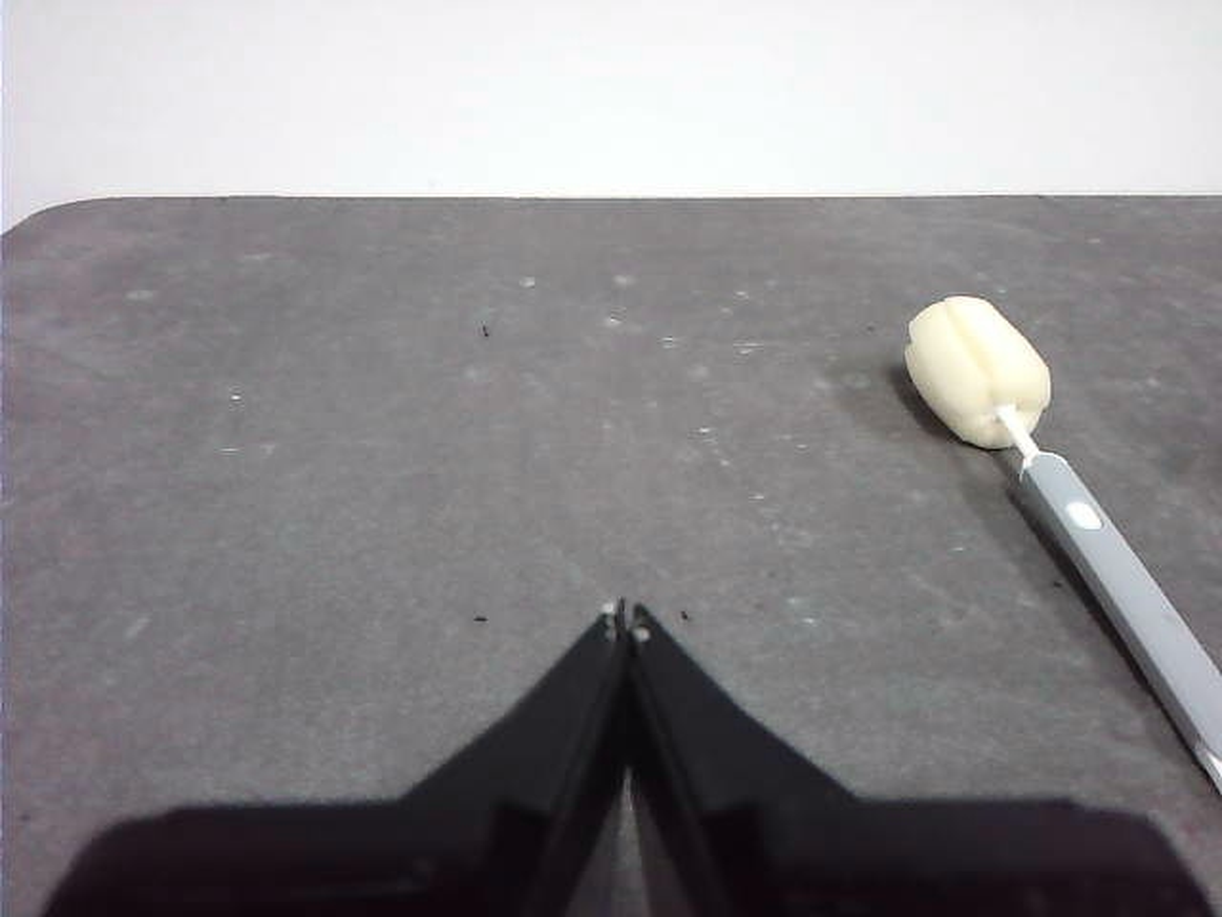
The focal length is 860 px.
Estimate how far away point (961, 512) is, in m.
0.37
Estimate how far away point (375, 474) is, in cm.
38.2
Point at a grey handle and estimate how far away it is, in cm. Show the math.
Position in the image: (1186, 679)
Opposite edges: (1118, 630), (1166, 598)
Apparent size = sqrt((1166 - 1118)**2 + (630 - 598)**2) = 58 px
Actual size ~ 2.0 cm
Distance = focal length * actual size / apparent size = 860 * 2.0 / 58 = 29.7 cm
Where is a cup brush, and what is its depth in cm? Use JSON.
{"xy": [982, 377], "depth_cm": 39.9}
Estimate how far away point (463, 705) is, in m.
0.27
